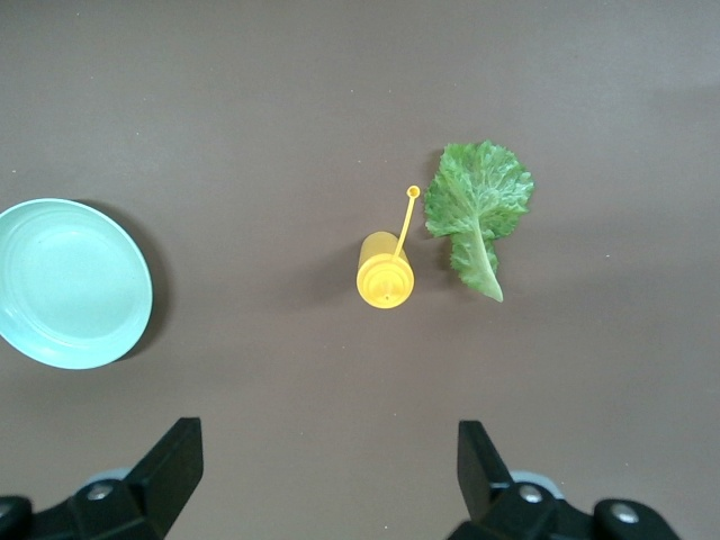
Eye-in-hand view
[request] How far in front of the tool tip does the lettuce leaf near x=478, y=207 sit along the gripper's axis, ignoring sideways offset? A rough figure will do. Don't use digits.
[reply] three hundred thirteen millimetres
[request] Would a move to the left bring the gripper in line with the lettuce leaf near x=478, y=207? Return a boolean.
[reply] false
